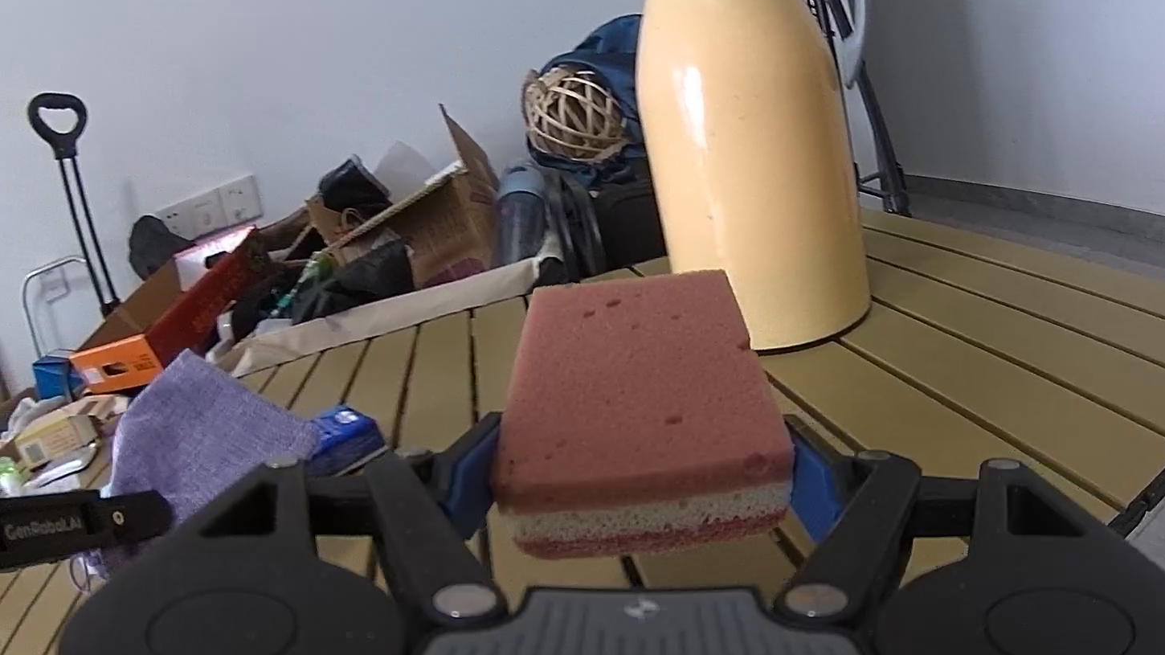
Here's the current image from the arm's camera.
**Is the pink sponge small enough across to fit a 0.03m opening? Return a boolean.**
false

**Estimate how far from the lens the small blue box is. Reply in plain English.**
Its depth is about 0.337m.

